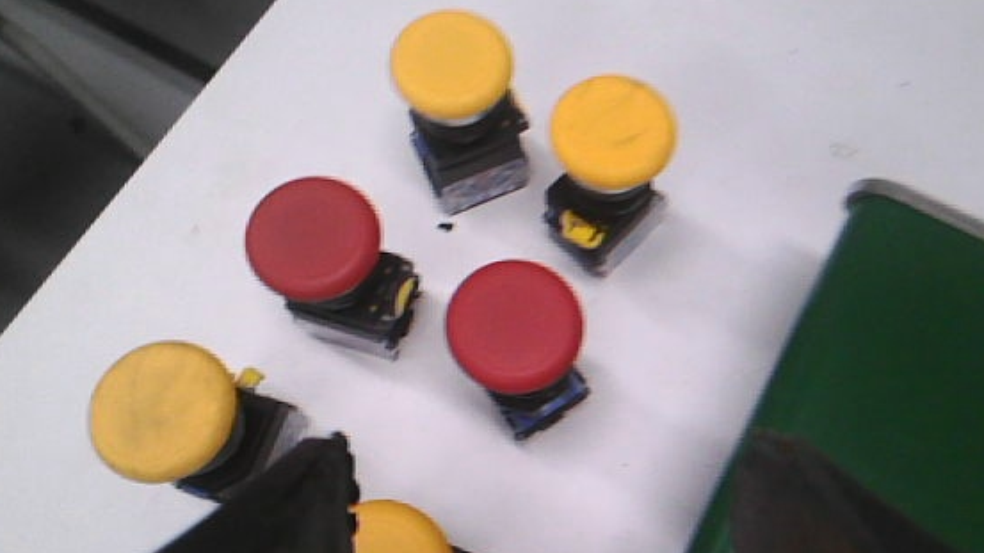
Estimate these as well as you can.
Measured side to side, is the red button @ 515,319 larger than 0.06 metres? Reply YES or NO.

NO

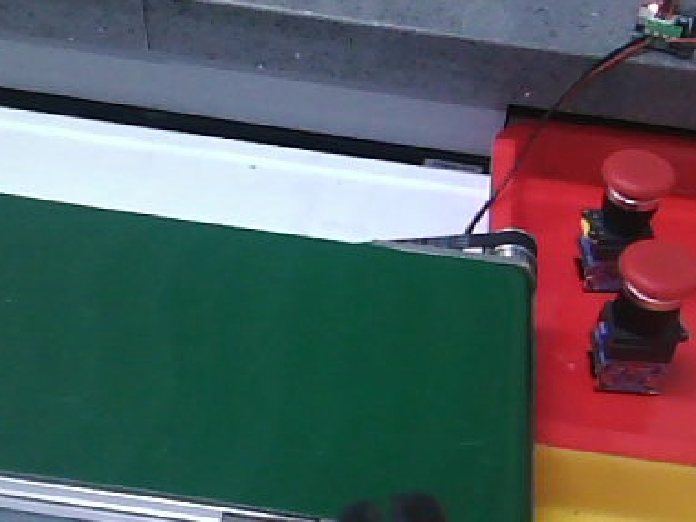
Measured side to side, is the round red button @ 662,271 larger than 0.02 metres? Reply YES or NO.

YES

